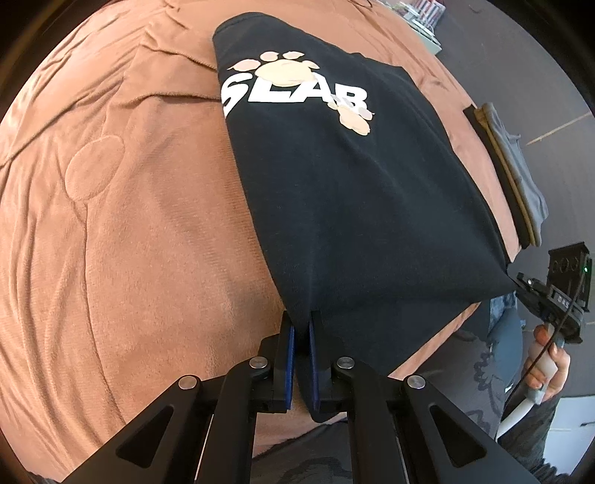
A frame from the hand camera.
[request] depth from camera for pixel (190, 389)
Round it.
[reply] 6 cm
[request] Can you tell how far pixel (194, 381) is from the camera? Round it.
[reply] 6 cm
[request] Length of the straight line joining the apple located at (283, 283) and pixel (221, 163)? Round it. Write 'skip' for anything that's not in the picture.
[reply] skip
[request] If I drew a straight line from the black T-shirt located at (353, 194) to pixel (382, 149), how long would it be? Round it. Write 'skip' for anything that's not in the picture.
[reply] 6 cm
